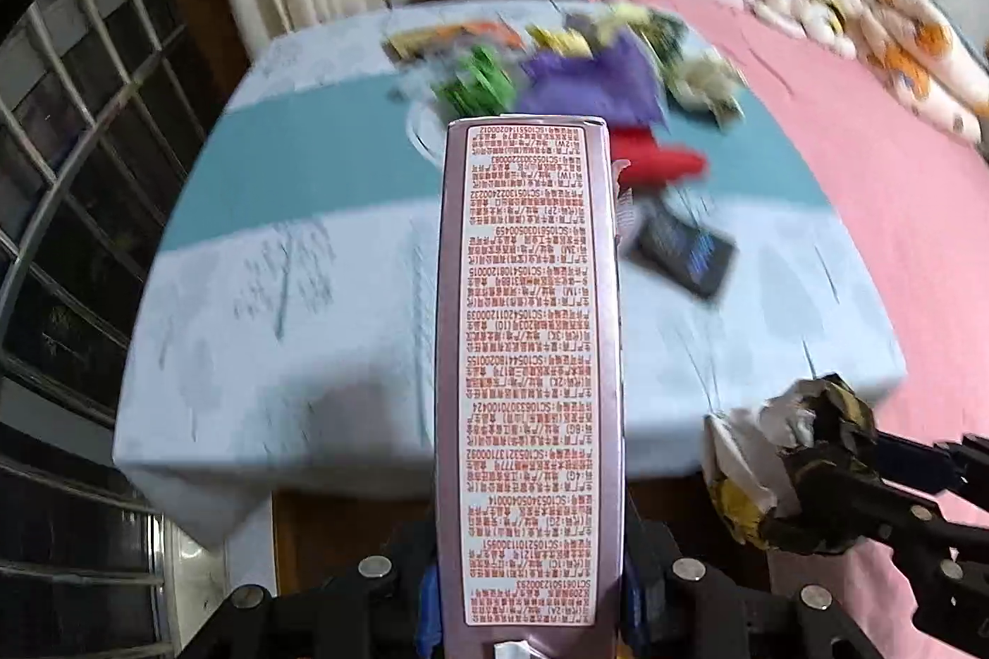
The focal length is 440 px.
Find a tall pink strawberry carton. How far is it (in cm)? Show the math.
Position in the image: (531, 395)
Endpoints: (435, 409), (622, 408)
Size in the image = sqrt((622 - 435)^2 + (409 - 408)^2) = 187 px
True size: about 3.5 cm
Depth = focal length * true size / size in the image = 440 * 3.5 / 187 = 8.2 cm
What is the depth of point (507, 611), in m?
0.077
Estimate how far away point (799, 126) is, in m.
0.606
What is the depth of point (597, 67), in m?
0.296
